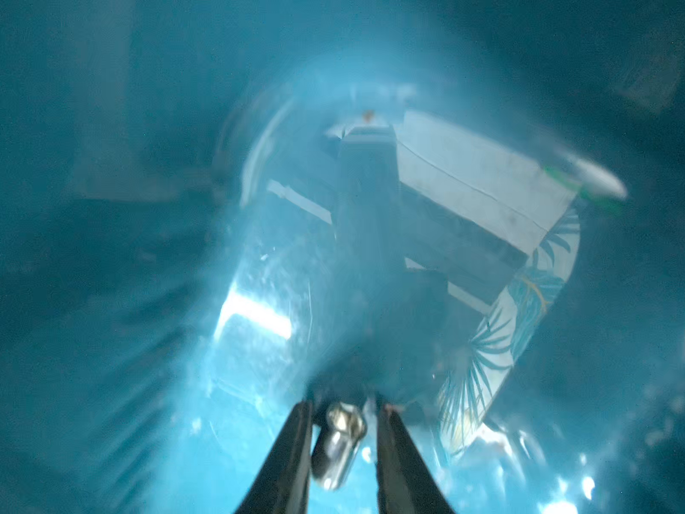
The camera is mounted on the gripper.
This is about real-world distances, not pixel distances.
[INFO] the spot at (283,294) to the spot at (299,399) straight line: 1.4 inches
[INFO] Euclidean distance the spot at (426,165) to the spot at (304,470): 3.2 inches
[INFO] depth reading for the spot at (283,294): 3.5 inches
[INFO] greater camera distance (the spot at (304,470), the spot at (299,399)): the spot at (299,399)
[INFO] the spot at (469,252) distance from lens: 3.2 inches
